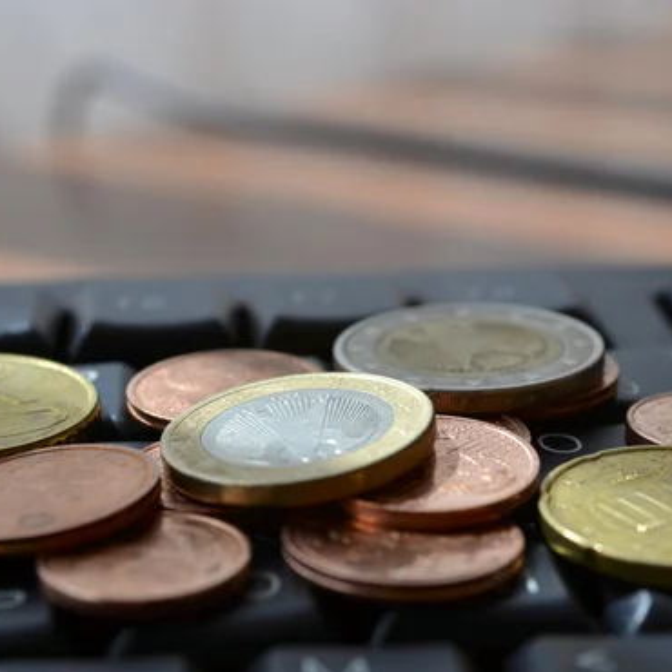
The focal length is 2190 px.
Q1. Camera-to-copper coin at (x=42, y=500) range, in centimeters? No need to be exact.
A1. 17 centimeters

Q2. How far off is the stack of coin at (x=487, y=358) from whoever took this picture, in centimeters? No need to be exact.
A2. 20 centimeters

